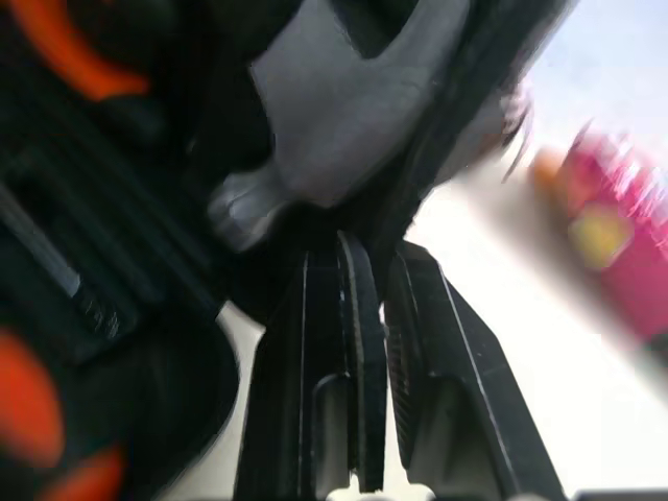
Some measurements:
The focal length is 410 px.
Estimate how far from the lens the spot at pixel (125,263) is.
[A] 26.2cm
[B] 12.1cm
B

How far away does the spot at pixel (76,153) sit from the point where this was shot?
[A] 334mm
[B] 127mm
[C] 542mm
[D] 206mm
B

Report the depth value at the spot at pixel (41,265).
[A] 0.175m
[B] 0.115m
B

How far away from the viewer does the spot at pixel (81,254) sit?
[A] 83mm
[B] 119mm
B

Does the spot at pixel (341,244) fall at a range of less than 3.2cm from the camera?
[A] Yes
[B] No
B

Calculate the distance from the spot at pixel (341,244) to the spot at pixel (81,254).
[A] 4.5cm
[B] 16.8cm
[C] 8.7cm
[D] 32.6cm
C

